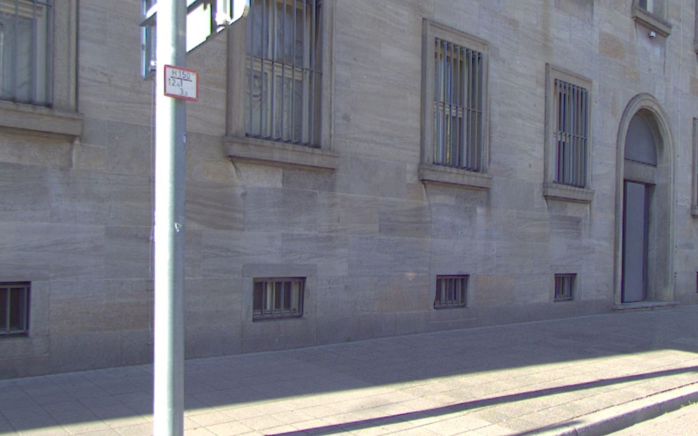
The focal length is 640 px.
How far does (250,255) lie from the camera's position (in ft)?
25.8

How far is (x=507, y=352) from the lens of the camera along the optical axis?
821cm

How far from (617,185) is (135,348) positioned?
35.5 feet

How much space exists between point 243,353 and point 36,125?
3267 mm

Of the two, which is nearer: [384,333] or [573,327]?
[384,333]

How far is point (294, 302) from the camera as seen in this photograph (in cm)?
856

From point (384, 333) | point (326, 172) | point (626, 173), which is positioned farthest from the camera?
point (626, 173)

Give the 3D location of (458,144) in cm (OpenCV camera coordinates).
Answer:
(187, -120, 1096)

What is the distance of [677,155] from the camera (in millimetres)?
15455

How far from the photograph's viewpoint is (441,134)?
1058cm

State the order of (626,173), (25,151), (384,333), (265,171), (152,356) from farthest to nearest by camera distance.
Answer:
1. (626,173)
2. (384,333)
3. (265,171)
4. (152,356)
5. (25,151)

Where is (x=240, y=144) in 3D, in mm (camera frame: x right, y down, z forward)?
(-1297, -838, 7732)

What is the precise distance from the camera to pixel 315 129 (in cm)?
870

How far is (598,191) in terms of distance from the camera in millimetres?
13186

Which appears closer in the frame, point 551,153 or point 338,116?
point 338,116

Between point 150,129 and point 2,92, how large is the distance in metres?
1.44

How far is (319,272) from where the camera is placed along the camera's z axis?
8510mm

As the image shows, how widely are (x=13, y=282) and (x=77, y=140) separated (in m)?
1.50

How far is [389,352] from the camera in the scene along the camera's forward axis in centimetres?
796

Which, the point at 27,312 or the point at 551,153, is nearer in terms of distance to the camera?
the point at 27,312

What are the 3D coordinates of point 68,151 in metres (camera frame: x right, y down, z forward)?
(-2.86, -0.65, 6.57)

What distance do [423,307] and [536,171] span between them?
3.74m

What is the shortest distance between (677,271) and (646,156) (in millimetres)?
2809
